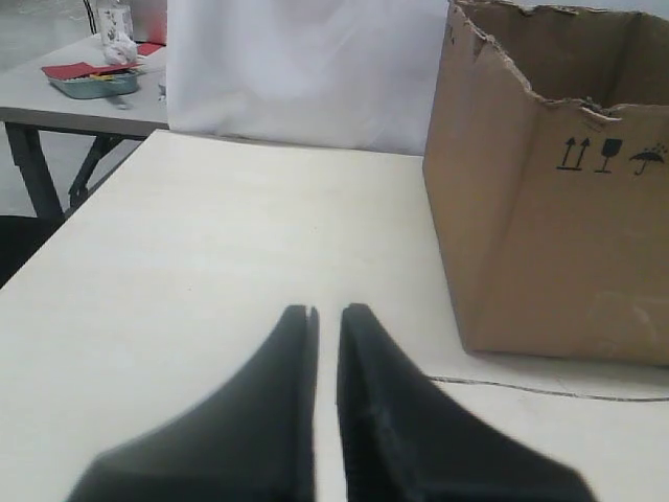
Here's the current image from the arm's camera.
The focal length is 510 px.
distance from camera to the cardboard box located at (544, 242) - 0.33 metres
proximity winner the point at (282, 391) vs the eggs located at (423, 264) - no eggs visible
